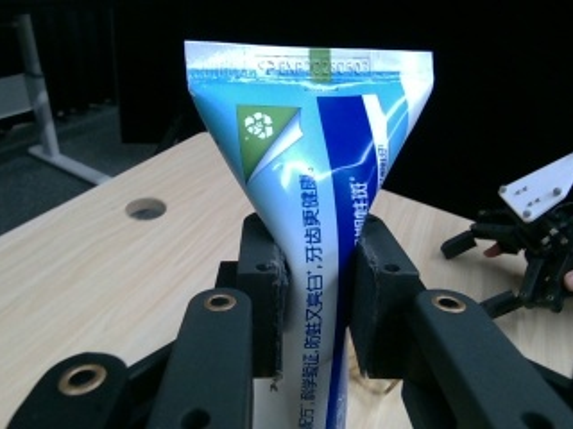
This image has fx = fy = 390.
Q: What depth would a depth sensor at the camera report for point (x=106, y=311)? Give it in m. Format: JSON
A: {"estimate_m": 0.349}
Q: What's the 3D distance point (x=92, y=179) to point (x=142, y=227)? Give it in m. Format: JSON
A: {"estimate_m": 1.320}
Q: Please report the distance between the lens and point (x=92, y=179). Give it in m. Format: JSON
A: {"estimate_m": 1.592}
Q: hey which is further back, point (x=31, y=328) or point (x=142, y=227)
Format: JSON
A: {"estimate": "point (x=142, y=227)"}
Q: How much is the distance from point (x=31, y=328) to point (x=106, y=311)? Give it in m. Format: JSON
A: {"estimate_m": 0.060}
Q: Estimate how far from the lens point (x=536, y=349) is. Give it in m. Format: JSON
A: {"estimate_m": 0.391}
